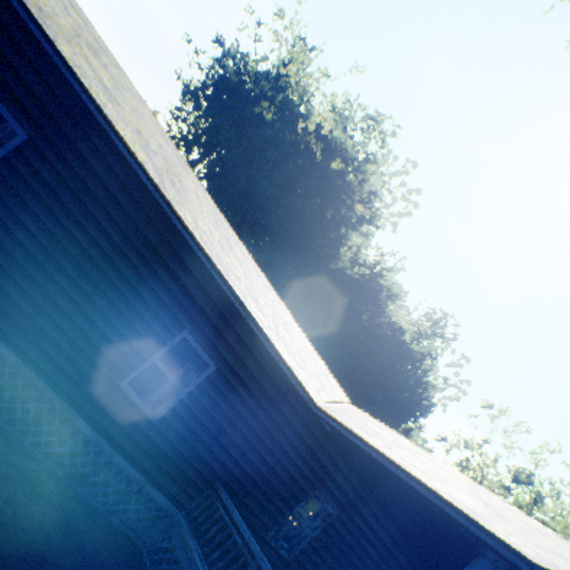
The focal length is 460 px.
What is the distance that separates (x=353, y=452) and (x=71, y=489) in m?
5.41

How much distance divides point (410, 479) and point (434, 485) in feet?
1.17

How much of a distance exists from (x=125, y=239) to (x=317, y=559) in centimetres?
867

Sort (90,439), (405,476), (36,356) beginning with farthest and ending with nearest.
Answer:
1. (90,439)
2. (36,356)
3. (405,476)

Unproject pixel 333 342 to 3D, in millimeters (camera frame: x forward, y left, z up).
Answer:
(41656, -4172, -5281)

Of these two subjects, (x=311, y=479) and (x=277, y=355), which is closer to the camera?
(x=277, y=355)

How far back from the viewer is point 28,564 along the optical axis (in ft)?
16.8

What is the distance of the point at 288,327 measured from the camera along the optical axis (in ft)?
39.9

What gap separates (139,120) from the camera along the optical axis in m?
9.17

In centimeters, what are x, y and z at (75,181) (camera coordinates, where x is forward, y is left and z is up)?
(737, 338, 164)

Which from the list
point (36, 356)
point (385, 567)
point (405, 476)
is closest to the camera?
point (405, 476)

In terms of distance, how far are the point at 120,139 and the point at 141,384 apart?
10.7 m

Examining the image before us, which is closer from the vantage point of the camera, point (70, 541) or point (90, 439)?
point (70, 541)

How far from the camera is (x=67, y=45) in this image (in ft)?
21.9

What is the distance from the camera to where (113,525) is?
8.30 metres

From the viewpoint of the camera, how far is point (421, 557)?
11.5 metres

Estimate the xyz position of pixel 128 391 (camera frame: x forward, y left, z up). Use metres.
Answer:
(8.11, 2.90, -1.97)

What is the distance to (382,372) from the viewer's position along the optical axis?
1792 inches

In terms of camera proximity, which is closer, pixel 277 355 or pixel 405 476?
pixel 405 476

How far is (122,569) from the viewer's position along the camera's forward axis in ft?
23.7

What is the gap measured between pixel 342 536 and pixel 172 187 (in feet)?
29.3

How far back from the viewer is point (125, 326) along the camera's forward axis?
314 inches

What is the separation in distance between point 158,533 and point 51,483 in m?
2.60
